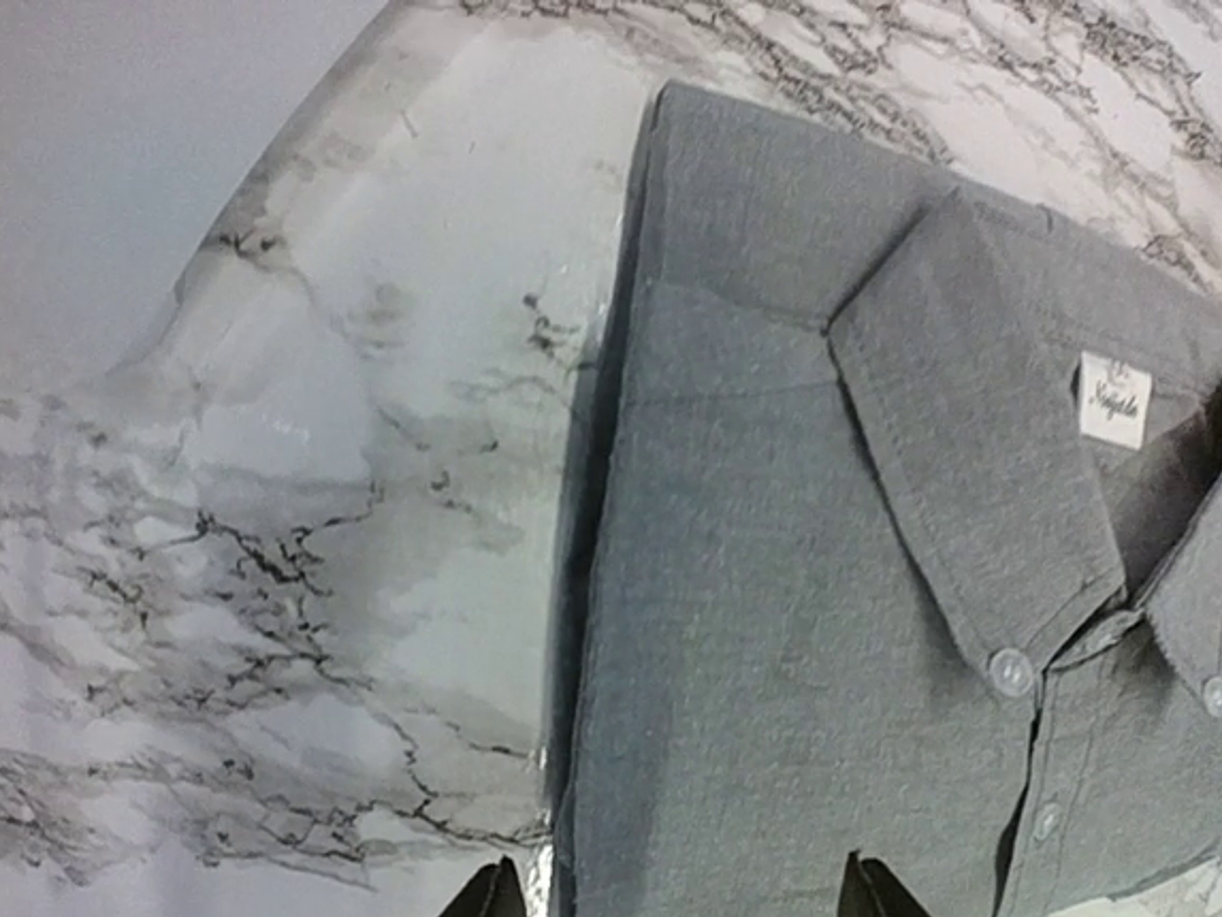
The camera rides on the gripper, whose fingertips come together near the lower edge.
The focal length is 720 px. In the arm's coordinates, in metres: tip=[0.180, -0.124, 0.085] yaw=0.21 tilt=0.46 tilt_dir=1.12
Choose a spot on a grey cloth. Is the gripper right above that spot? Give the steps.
Grey cloth: at (864, 502)
Spot straight below the gripper: (598, 742)
Gap right in the picture ≈ 0.068 m
Gap up in the picture ≈ 0.052 m
Picture right, in the arm's axes = (cos(yaw), sin(yaw)) = (cos(0.21), sin(0.21)) = (0.978, 0.208)
Picture up, in the arm's axes = (-sin(yaw), cos(yaw)) = (-0.208, 0.978)
Move = gap right * picture right + gap up * picture up = 0.068 * (0.978, 0.208) + 0.052 * (-0.208, 0.978) = (0.056, 0.065) m
Goal = tip + move = (0.180, -0.124) + (0.056, 0.065) = (0.236, -0.059) m
Length of the move = sqrt(0.056^2 + 0.065^2) = 0.086 m
Lined up (within 0.02 m)? 0.086 >= 0.02, so no
